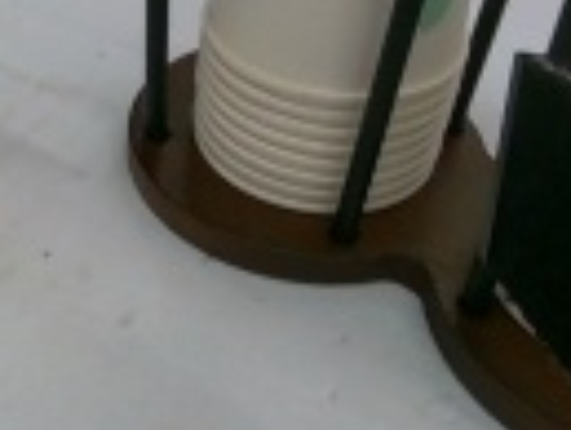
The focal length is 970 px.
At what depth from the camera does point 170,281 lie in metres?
0.26

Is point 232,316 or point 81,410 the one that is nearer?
point 81,410

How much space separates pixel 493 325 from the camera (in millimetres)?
253

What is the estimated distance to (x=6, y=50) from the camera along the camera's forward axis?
332 millimetres

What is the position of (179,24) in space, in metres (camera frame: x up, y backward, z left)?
(0.072, -0.359, 0.040)

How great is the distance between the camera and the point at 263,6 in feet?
0.80

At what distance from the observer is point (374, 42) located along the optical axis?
239 millimetres

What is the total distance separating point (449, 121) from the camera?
30.5cm

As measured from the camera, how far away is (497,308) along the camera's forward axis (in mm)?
257

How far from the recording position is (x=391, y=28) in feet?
0.74

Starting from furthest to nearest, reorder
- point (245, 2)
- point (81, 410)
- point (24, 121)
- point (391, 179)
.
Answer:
point (24, 121)
point (391, 179)
point (245, 2)
point (81, 410)

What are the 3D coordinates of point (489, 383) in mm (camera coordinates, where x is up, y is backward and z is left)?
(-39, -242, -45)

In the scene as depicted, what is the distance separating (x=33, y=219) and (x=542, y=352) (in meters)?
0.14

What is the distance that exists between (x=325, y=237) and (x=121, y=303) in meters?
0.06

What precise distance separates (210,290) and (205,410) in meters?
0.04

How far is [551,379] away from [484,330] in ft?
0.06

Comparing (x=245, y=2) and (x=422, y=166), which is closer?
(x=245, y=2)
